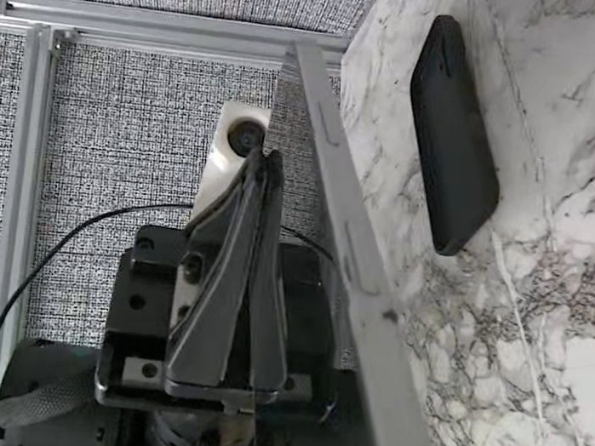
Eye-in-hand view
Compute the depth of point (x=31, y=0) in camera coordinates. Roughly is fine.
roughly 70 cm
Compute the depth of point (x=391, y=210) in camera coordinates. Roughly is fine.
roughly 51 cm
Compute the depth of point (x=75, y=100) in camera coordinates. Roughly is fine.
roughly 73 cm
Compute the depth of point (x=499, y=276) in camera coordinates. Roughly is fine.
roughly 33 cm
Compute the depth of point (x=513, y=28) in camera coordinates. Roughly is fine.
roughly 33 cm
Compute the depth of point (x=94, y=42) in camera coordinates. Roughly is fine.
roughly 74 cm
